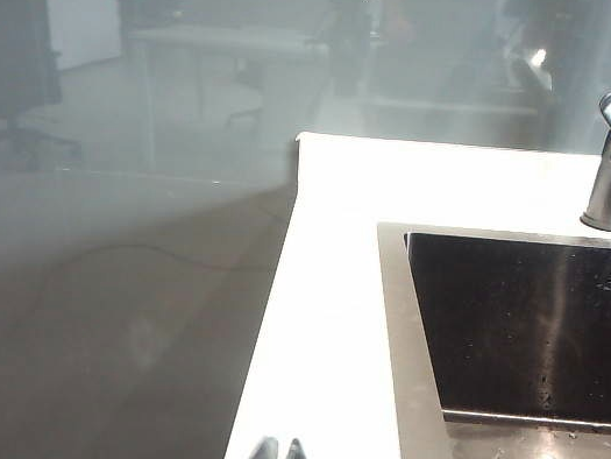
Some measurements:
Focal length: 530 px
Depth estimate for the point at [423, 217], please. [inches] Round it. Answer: 22 inches
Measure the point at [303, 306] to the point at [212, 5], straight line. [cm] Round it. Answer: 37 centimeters
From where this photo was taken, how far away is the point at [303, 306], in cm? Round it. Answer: 35 centimeters
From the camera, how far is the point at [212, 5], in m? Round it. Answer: 0.57 meters
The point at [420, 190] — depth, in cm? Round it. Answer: 62 centimeters
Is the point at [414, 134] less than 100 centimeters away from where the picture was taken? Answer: Yes
